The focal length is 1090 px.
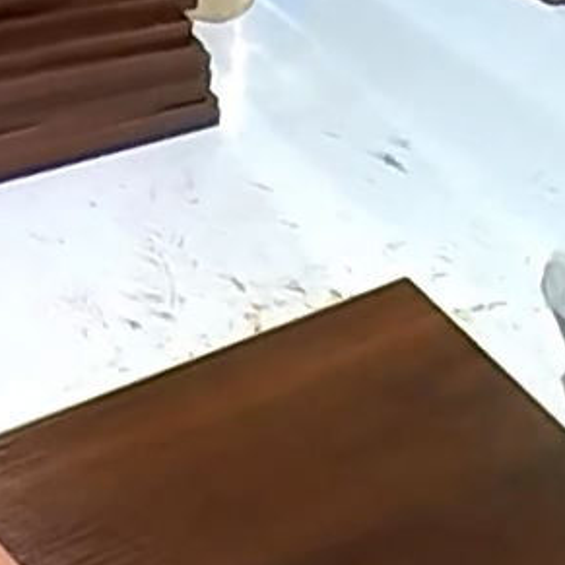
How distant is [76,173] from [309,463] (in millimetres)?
276

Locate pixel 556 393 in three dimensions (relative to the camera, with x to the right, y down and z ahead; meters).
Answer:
(0.138, 0.056, 0.576)

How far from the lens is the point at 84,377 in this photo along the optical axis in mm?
535

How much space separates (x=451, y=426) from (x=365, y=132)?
30.3 centimetres

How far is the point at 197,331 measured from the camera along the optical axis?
572mm

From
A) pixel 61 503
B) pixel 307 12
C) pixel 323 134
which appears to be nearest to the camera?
pixel 61 503

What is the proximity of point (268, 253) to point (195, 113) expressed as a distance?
0.13 m

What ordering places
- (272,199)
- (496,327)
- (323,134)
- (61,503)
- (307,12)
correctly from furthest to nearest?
(307,12) > (323,134) > (272,199) > (496,327) > (61,503)

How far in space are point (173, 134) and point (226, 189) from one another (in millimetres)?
55

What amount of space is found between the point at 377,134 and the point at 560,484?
1.112 feet

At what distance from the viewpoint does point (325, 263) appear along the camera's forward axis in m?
0.63

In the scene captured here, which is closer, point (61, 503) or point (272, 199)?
point (61, 503)

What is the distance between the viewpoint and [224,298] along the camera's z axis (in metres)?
0.60

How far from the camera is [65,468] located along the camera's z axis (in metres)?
0.47

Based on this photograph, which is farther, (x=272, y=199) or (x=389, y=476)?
(x=272, y=199)

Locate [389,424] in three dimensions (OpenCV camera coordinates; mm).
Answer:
(46, 61, 487)

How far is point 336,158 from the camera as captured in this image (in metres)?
0.72

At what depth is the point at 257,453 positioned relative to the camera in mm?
475

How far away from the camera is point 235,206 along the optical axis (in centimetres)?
66.2

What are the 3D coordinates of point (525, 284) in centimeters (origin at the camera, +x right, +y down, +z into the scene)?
(13.4, 0.1, 62.9)

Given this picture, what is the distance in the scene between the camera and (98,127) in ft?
2.19

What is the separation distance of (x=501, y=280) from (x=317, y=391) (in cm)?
17.8

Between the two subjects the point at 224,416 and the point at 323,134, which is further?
the point at 323,134
